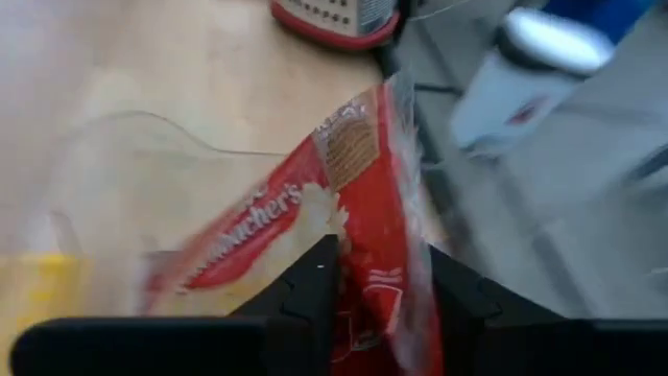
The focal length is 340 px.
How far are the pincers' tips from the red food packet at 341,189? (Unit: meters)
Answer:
0.023
